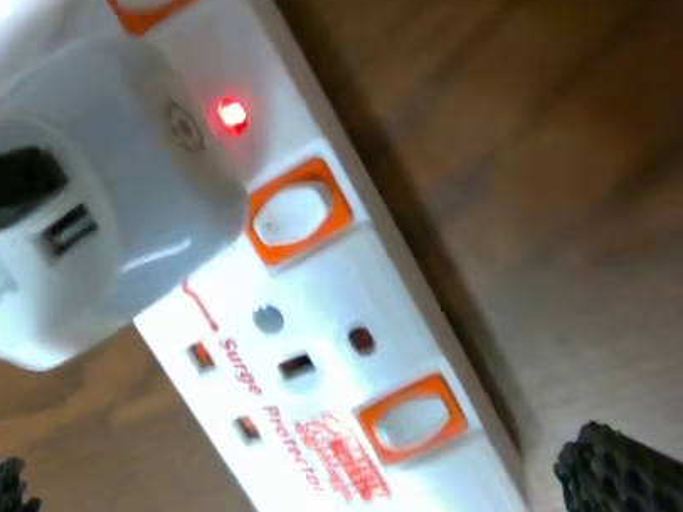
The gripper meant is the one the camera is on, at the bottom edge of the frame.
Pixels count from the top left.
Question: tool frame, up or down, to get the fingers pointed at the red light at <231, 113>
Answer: up

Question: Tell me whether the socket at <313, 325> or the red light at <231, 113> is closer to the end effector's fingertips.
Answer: the socket

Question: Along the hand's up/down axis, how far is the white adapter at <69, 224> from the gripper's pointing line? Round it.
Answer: up 4 cm

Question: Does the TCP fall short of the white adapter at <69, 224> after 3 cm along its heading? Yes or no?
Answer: no

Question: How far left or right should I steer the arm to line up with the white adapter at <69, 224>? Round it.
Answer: left 3 cm

